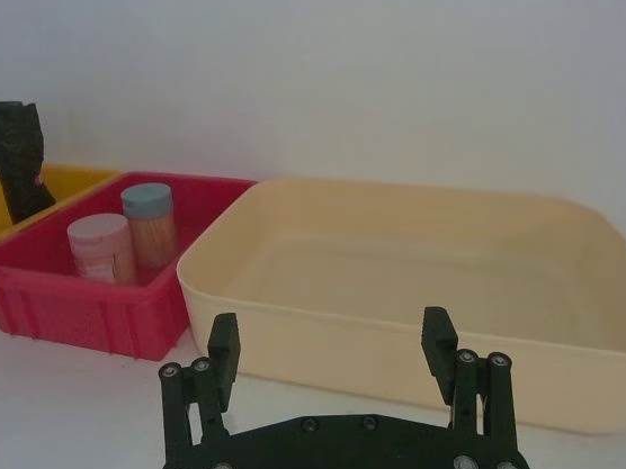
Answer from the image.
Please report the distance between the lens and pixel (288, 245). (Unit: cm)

About 52.3cm.

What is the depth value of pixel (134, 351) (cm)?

Looks like 35.4cm.

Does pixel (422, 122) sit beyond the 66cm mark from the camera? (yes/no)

no

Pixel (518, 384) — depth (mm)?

Depth: 283mm.

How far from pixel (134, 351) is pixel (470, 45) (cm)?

Looks like 41.8cm.

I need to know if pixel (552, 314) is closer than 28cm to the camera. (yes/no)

no

